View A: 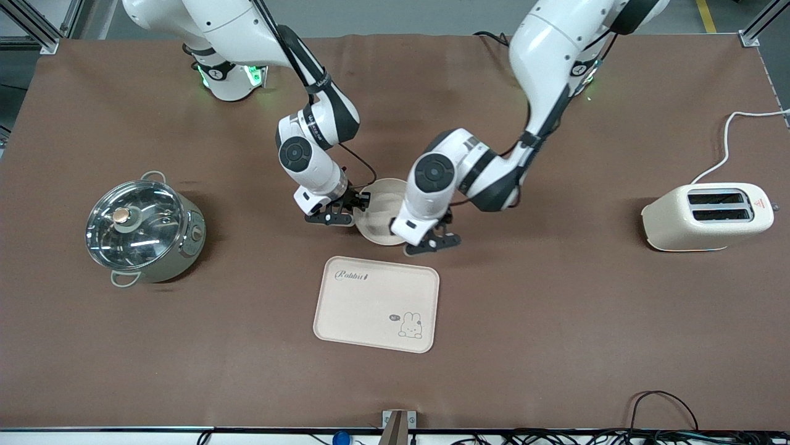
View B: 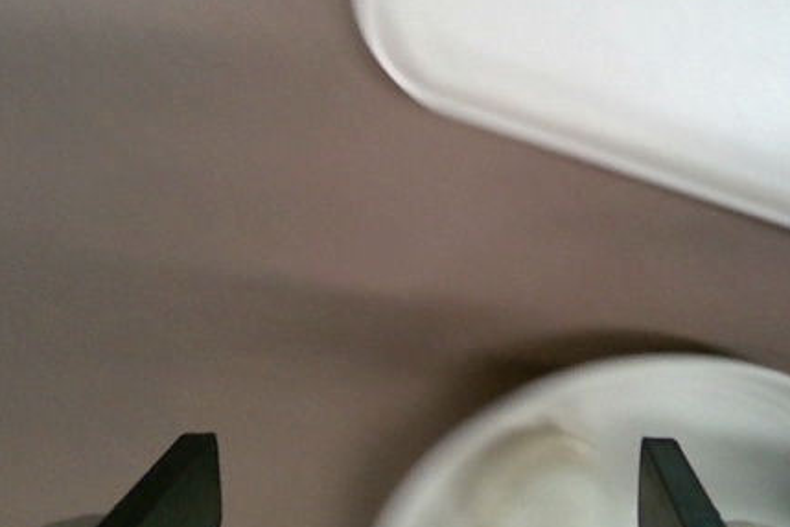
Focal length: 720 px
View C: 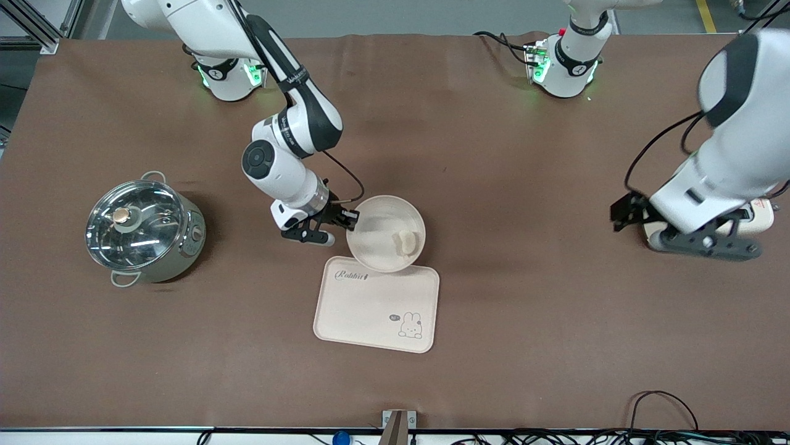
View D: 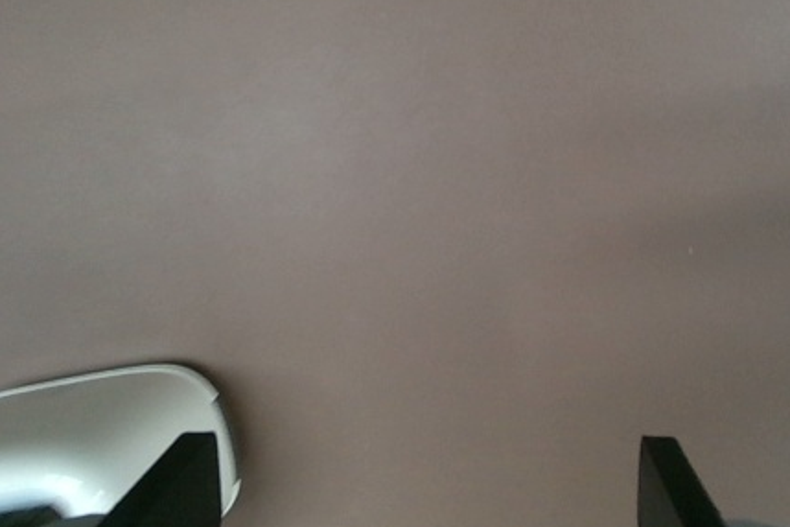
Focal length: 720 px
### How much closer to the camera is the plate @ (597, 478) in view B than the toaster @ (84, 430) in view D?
0.209 m

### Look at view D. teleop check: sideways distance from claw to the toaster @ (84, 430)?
left by 0.235 m

